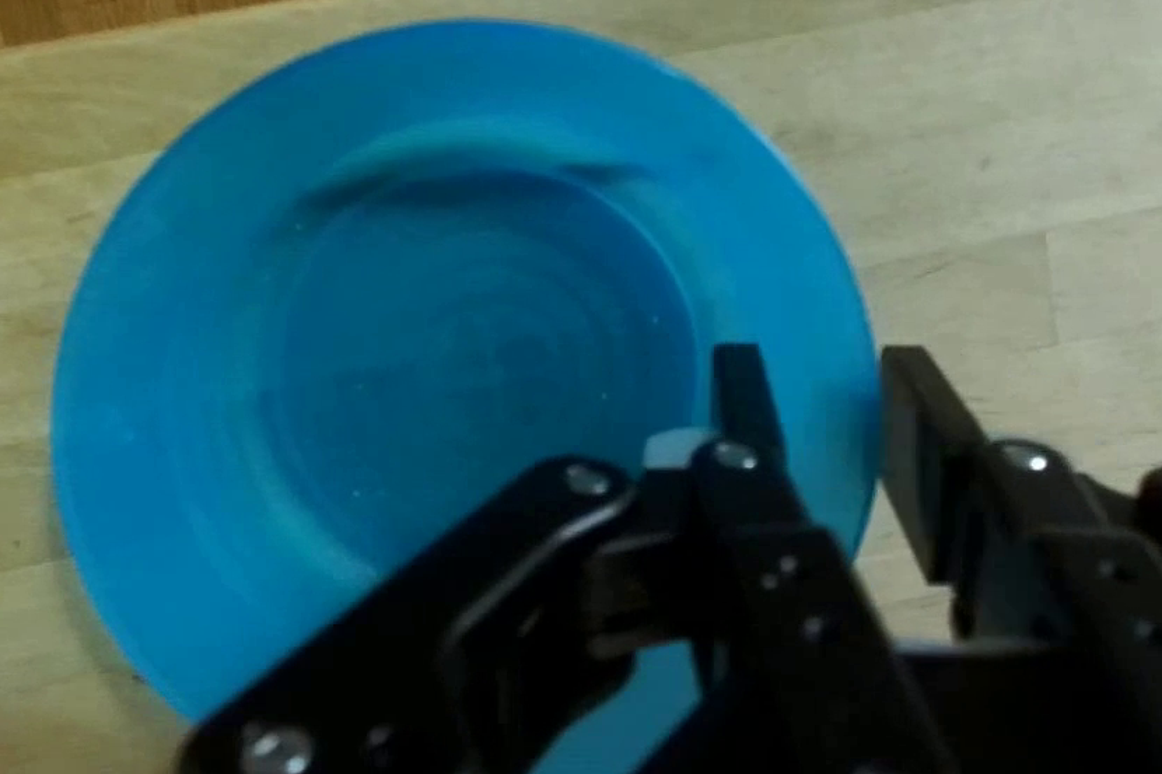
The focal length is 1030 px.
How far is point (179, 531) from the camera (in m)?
0.17
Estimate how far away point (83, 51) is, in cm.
18.2
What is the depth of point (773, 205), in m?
0.17
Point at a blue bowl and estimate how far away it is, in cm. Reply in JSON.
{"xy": [440, 252], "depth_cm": 19.2}
